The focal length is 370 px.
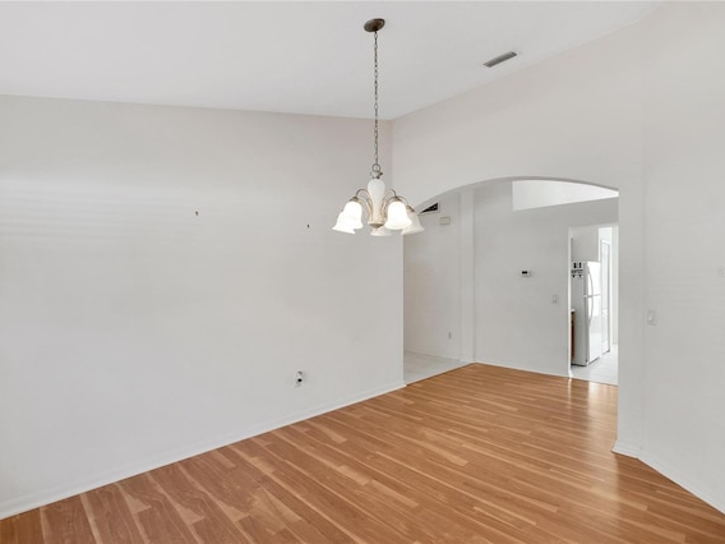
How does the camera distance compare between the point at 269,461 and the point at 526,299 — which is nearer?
the point at 269,461

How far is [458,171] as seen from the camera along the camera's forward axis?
4248 millimetres

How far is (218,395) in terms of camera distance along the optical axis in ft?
11.4

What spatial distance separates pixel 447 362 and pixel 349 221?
187 inches

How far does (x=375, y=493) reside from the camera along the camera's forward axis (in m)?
2.64

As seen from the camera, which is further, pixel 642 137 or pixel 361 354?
pixel 361 354

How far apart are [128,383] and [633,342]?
4.20 metres

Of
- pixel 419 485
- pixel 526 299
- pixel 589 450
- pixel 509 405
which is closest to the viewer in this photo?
pixel 419 485

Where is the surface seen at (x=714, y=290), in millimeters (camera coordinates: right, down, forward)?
(2341, 124, 2503)

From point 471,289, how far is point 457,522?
14.8ft

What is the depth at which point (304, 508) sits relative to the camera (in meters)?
2.49

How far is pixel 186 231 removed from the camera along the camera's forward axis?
3.28m

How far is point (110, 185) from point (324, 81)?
199 centimetres

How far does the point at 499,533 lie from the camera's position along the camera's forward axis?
2.22 metres

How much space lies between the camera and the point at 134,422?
3.00 metres

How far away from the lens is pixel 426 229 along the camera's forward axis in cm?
714

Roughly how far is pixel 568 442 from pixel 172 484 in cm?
339

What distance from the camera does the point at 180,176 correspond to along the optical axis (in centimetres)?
325

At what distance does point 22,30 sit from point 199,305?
2165 millimetres

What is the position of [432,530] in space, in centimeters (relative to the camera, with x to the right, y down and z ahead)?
(42, 157, 225)

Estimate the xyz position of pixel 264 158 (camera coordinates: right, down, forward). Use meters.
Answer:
(-1.01, -1.16, 3.77)

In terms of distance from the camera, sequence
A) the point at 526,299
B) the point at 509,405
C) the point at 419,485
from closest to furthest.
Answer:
the point at 419,485
the point at 509,405
the point at 526,299
